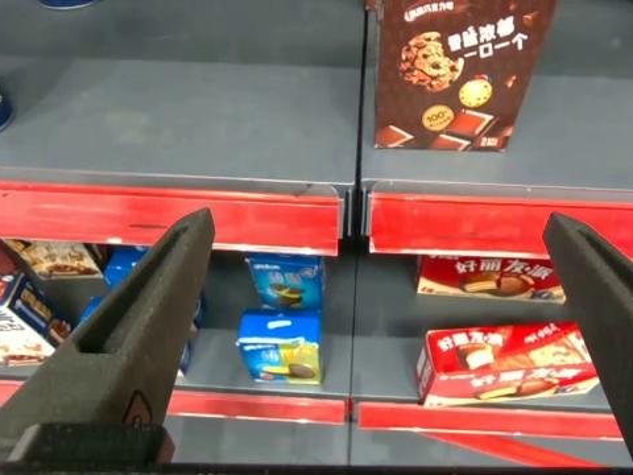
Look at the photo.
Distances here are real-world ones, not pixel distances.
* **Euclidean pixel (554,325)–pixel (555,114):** 12.7 inches
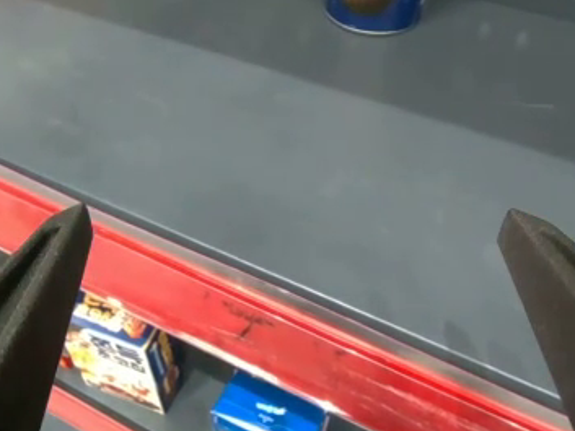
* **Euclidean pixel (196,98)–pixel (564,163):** 8.5 inches
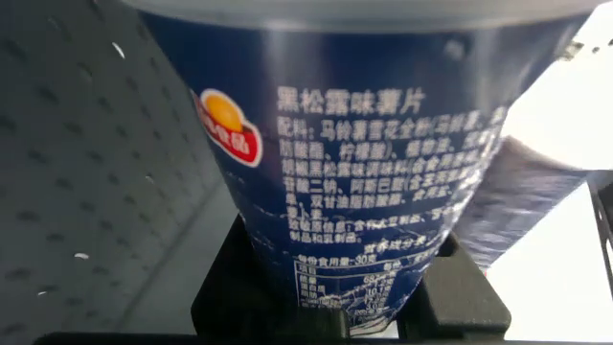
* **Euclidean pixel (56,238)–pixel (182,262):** 5.3 inches
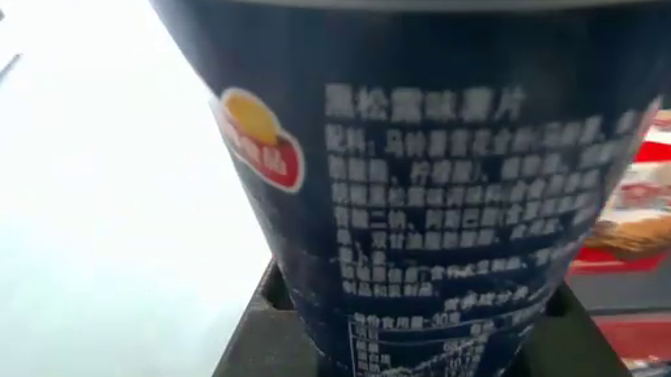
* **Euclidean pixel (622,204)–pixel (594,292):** 4.2 inches
